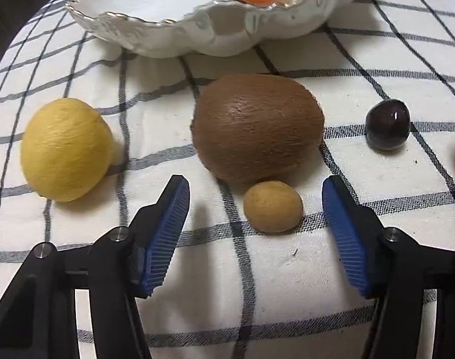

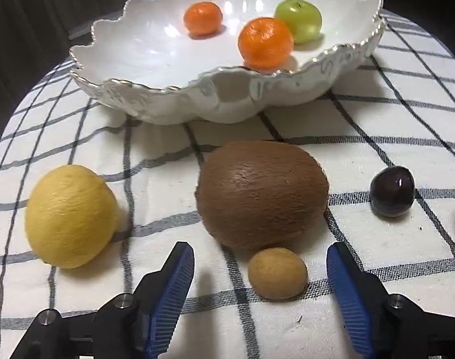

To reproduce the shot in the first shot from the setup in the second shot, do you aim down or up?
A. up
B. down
B

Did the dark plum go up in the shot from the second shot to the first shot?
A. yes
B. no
A

